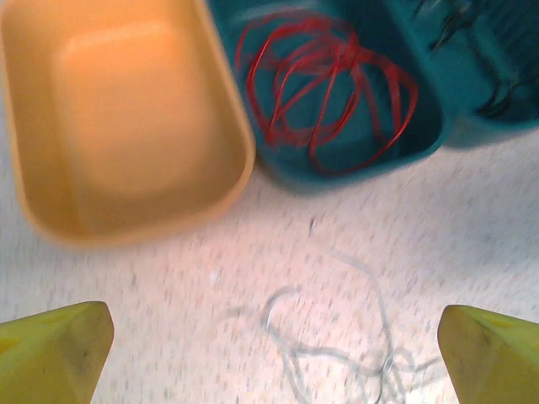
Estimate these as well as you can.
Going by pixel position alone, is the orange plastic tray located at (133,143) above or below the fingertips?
Above.
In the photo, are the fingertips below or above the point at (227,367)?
Above.
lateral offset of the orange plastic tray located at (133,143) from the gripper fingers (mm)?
Left by 131mm.
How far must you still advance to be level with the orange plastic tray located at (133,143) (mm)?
223mm.
